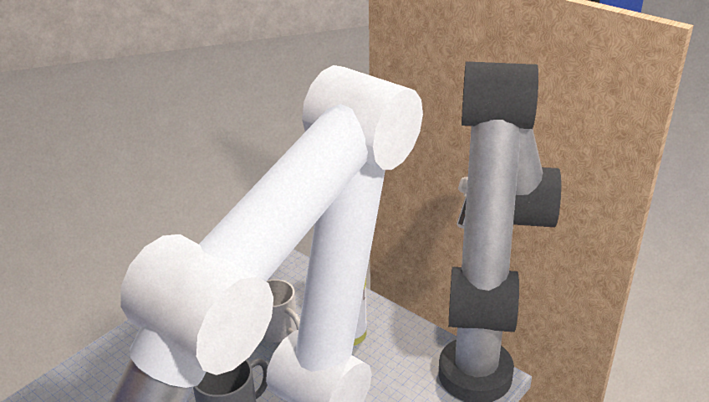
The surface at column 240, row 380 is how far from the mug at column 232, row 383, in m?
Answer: Around 0.02 metres.
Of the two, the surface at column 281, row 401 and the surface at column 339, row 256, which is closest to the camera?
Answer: That would be the surface at column 339, row 256.
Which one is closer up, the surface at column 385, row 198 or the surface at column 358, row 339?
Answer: That's the surface at column 358, row 339.
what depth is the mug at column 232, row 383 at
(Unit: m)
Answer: That's 1.17 metres.
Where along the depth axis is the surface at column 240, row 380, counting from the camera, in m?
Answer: Depth: 1.16 metres.
